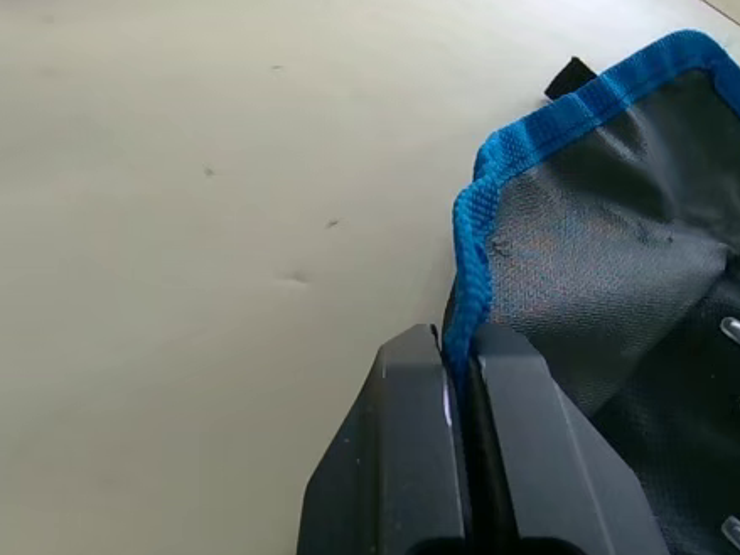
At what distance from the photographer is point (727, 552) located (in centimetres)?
10.1

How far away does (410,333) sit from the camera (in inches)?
3.74

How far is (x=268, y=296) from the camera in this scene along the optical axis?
0.384ft

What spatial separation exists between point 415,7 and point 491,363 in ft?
0.49

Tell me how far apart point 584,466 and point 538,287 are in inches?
2.13

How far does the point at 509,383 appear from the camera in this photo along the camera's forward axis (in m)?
0.07

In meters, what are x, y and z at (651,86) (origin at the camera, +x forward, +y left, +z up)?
(0.152, -0.066, 0.044)

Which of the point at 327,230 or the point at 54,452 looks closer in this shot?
the point at 54,452

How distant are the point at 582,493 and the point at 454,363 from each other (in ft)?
0.09

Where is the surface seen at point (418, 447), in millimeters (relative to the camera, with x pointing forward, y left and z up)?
(64, -5, -17)

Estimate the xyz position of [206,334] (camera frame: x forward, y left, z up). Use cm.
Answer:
(11.1, 2.8, -1.0)

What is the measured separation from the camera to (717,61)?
164mm

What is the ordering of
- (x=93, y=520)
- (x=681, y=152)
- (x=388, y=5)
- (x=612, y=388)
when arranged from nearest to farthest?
(x=93, y=520)
(x=612, y=388)
(x=681, y=152)
(x=388, y=5)

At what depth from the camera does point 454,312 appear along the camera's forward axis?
0.329ft

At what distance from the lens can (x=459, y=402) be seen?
75 mm

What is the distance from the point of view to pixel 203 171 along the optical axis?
0.447ft

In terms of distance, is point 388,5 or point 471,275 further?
point 388,5

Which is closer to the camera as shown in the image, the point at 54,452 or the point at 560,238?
the point at 54,452

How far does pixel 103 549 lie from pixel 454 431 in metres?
0.05

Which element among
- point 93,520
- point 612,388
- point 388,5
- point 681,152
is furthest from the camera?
point 388,5

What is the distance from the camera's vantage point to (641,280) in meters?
0.12

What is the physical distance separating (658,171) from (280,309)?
86mm

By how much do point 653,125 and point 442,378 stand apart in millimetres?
102
